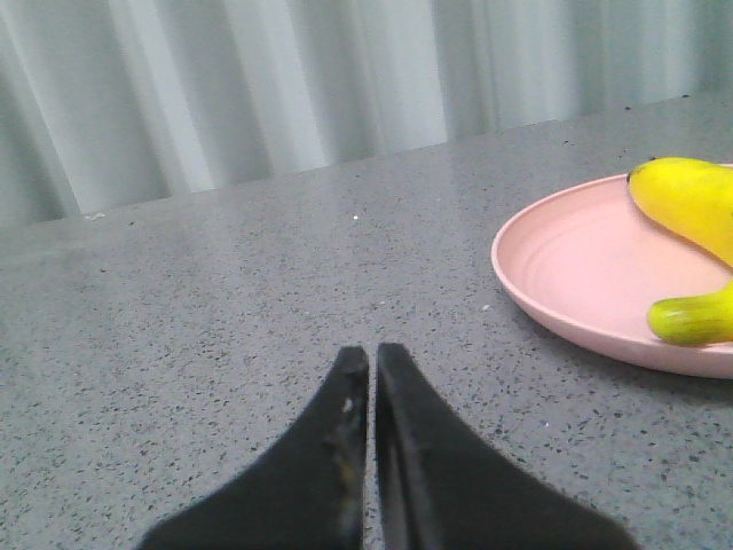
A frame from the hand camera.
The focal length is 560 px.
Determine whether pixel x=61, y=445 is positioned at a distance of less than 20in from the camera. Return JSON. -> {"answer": true}
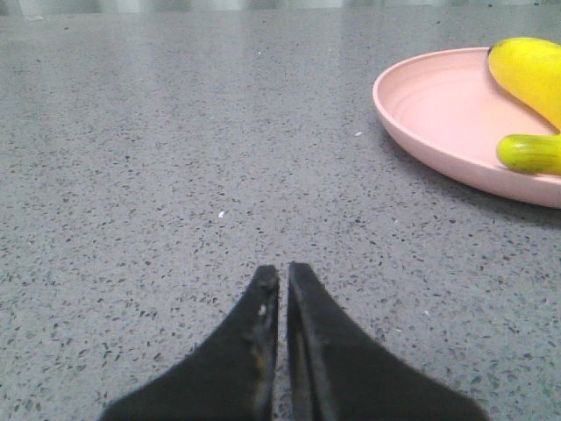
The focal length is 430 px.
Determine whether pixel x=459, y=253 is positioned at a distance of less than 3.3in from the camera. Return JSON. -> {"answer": false}
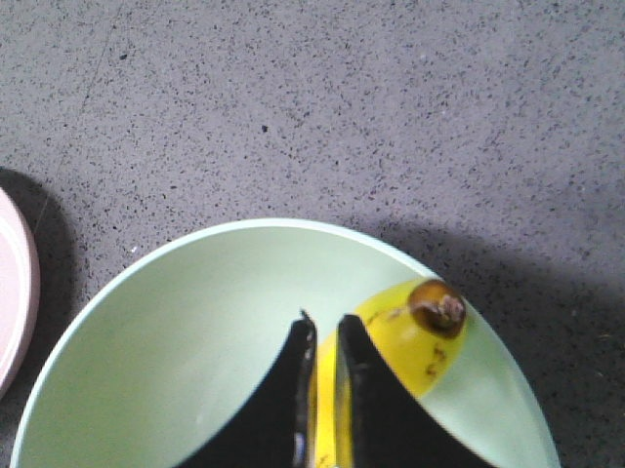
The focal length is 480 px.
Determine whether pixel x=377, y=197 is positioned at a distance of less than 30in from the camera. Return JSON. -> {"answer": true}
